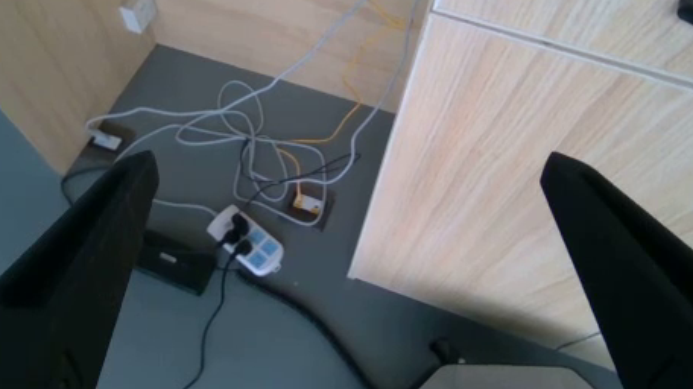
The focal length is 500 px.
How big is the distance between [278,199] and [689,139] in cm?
78.8

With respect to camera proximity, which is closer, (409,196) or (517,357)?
(409,196)

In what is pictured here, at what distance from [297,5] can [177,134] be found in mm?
399

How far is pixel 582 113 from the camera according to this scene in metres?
0.469

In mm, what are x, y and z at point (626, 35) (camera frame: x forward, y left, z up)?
(390, -208, 119)

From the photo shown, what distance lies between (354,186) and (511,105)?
67.5cm

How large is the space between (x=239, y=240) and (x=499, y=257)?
52.9 centimetres

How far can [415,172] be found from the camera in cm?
62.8

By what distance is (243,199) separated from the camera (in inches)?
43.31

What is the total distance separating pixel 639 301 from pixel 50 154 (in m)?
1.162

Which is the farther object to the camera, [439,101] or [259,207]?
[259,207]

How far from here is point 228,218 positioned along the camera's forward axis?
1057mm

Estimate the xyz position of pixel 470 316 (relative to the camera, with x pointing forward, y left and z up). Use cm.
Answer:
(99.6, -23.5, -23.2)

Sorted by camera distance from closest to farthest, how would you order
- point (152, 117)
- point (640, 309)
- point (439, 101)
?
point (640, 309)
point (439, 101)
point (152, 117)

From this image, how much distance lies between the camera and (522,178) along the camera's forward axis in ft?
1.898

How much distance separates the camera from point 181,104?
1.188m

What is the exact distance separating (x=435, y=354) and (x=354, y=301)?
0.185 m

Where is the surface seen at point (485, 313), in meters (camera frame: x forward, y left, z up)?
(0.965, -0.256, -0.219)

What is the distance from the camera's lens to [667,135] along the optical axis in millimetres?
463

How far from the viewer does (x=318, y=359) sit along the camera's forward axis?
0.986m

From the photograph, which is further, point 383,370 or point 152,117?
point 152,117

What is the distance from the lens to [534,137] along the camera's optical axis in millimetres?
514

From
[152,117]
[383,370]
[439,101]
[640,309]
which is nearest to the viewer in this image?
[640,309]
